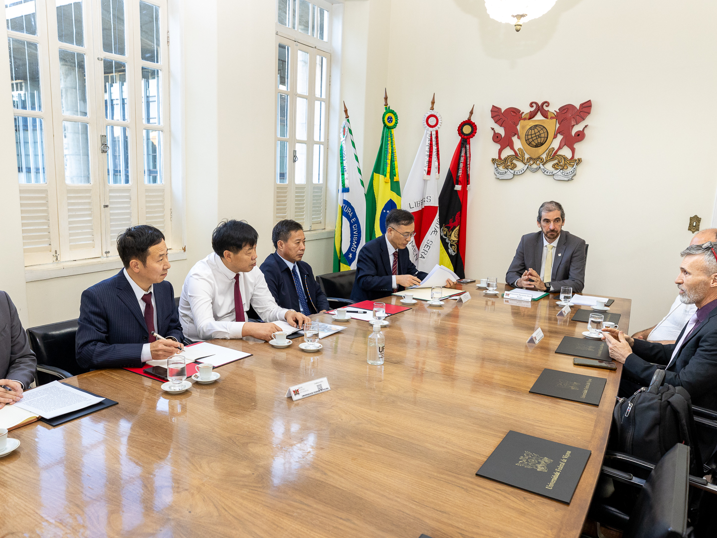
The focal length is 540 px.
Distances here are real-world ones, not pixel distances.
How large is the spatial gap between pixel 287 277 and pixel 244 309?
464 millimetres

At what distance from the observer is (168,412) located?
1667 mm

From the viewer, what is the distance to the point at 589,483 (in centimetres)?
141

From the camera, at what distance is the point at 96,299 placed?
2179 millimetres

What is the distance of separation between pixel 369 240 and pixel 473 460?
441 cm

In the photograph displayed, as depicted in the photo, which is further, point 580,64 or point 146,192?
point 580,64

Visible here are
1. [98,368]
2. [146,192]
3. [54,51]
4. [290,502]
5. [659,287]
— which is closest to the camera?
[290,502]

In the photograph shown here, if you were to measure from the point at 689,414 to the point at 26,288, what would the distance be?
3347 mm

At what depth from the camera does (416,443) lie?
1559 mm

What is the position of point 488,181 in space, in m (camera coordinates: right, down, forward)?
(1.30, -0.89, 5.69)

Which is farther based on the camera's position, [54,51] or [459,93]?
[459,93]

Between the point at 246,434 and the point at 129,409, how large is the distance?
431 mm

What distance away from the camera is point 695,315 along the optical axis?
240 cm

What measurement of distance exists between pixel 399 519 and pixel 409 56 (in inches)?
218

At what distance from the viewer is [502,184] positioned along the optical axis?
18.5 ft

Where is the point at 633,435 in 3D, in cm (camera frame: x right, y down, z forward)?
(90, 55, 185)

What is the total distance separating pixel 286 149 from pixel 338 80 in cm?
107

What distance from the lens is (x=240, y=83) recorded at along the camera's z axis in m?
4.20

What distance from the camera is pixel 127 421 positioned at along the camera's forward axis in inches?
62.3

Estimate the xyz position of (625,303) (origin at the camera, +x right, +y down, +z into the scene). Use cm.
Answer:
(184, 24, 394)

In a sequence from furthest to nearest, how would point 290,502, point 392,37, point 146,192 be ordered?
point 392,37, point 146,192, point 290,502

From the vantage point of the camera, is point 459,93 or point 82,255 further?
point 459,93

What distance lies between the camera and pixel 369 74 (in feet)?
18.8
